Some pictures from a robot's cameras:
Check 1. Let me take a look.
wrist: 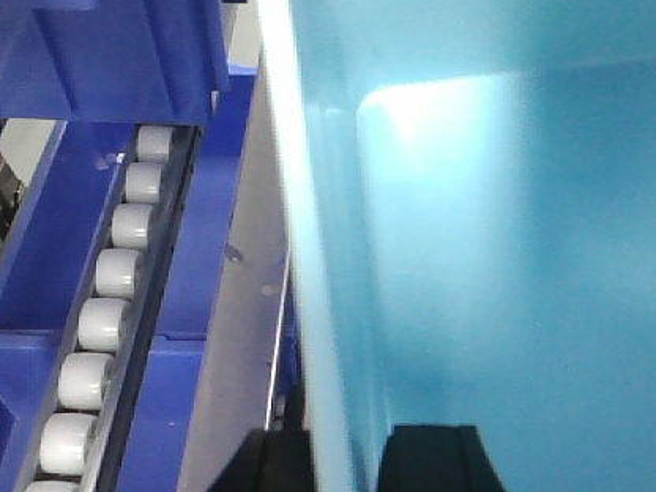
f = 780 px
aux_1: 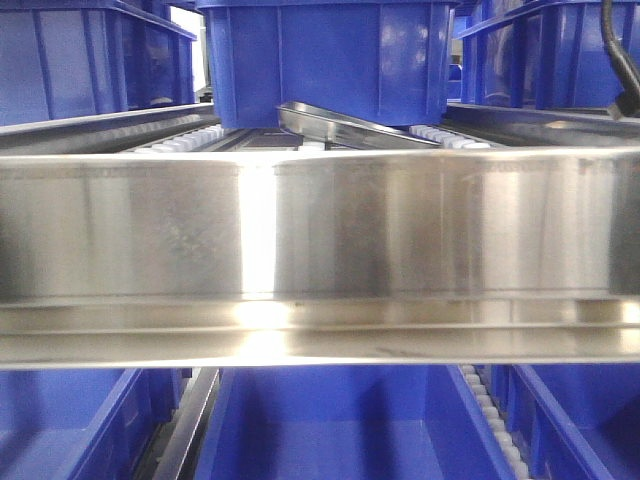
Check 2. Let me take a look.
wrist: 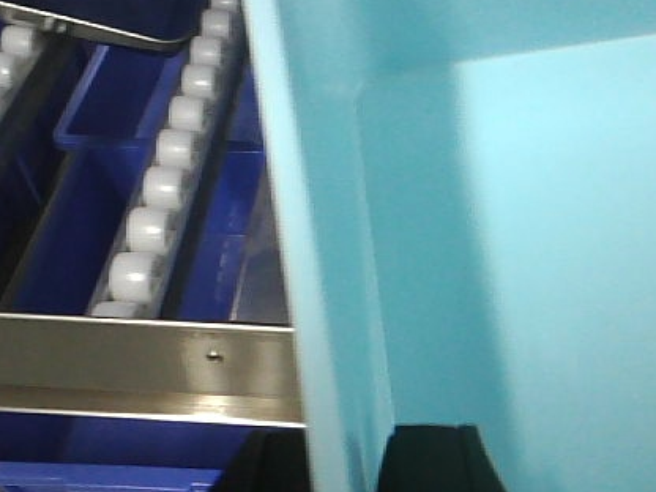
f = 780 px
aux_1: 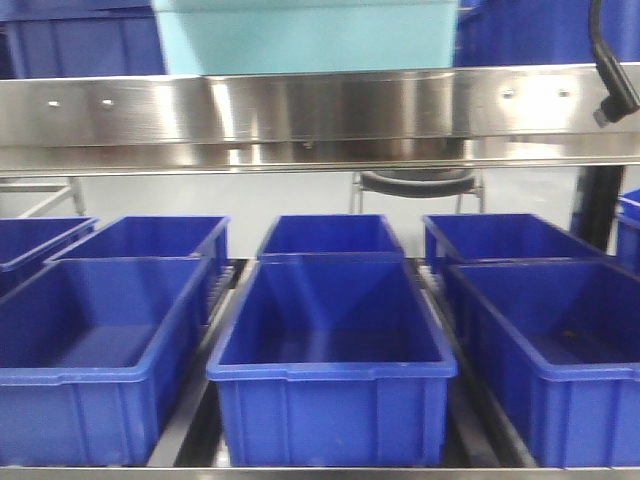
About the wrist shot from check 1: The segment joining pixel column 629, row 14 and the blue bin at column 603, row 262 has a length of 60 mm.
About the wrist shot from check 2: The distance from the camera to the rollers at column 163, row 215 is 461 mm.
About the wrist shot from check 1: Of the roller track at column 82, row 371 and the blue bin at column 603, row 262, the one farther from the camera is the roller track.
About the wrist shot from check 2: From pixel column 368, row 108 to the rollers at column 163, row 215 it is 282 mm.
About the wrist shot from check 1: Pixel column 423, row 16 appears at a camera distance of 189 mm.
